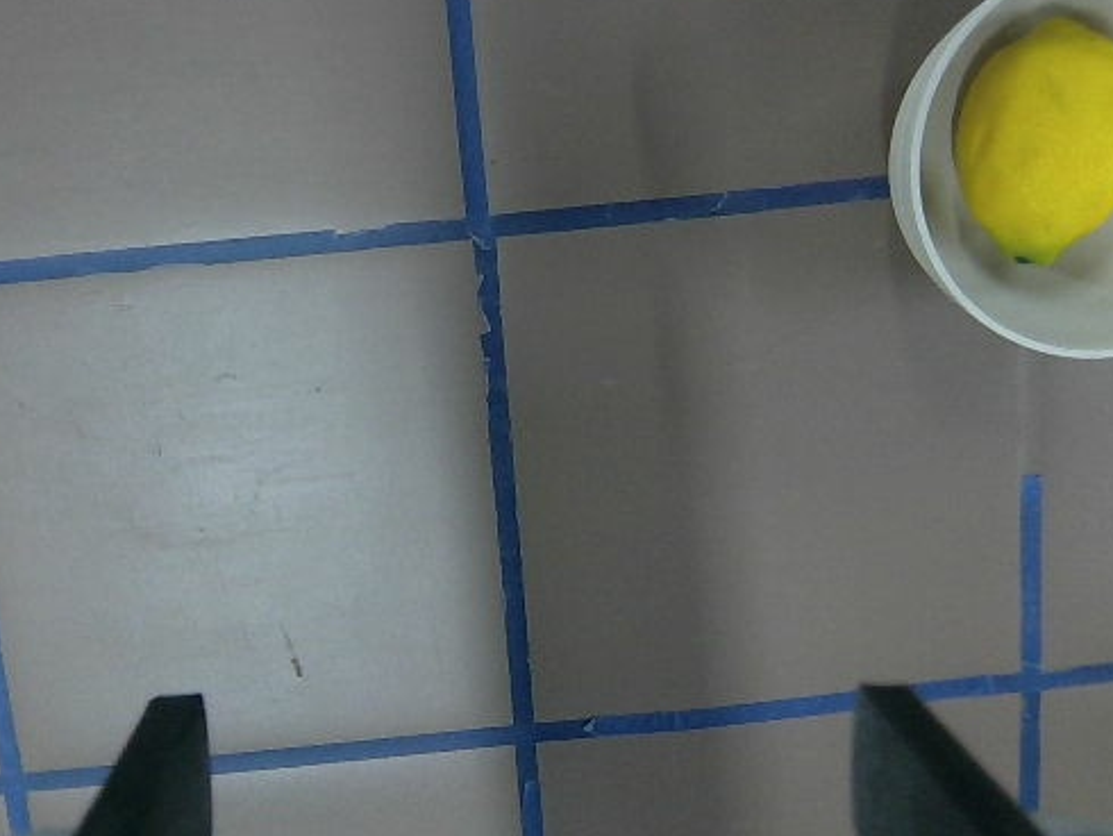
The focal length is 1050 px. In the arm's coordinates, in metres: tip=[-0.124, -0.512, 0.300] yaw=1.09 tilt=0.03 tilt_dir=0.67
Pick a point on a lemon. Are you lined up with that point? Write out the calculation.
Lemon: pixel (1055, 107)
Where the gripper would land: (455, 376)
Error right in the image ~ 0.228 m
Error up in the image ~ 0.106 m
Image right, in the arm's axes = (cos(yaw), sin(yaw)) = (cos(1.09), sin(1.09)) = (0.462, 0.887)
Image up, in the arm's axes = (-sin(yaw), cos(yaw)) = (-0.887, 0.462)
Move = error right * image right + error up * image up = 0.228 * (0.462, 0.887) + 0.106 * (-0.887, 0.462) = (0.011, 0.251) m
Goal = tip + move = (-0.124, -0.512) + (0.011, 0.251) = (-0.113, -0.261) m
Distance to move = sqrt(0.011**2 + 0.251**2) = 0.251 m
Lined up (within 0.02 m)? 0.251 >= 0.02, so no
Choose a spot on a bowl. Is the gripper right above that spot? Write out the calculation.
Bowl: pixel (1095, 305)
Where the gripper would land: (455, 376)
Error right in the image ~ 0.263 m
Error up in the image ~ 0.028 m
Image right, in the arm's axes = (cos(yaw), sin(yaw)) = (cos(1.09), sin(1.09)) = (0.462, 0.887)
Image up, in the arm's axes = (-sin(yaw), cos(yaw)) = (-0.887, 0.462)
Move = error right * image right + error up * image up = 0.263 * (0.462, 0.887) + 0.028 * (-0.887, 0.462) = (0.097, 0.246) m
Goal = tip + move = (-0.124, -0.512) + (0.097, 0.246) = (-0.027, -0.266) m
Distance to move = sqrt(0.097**2 + 0.246**2) = 0.264 m
Lined up (within 0.02 m)? 0.264 >= 0.02, so no
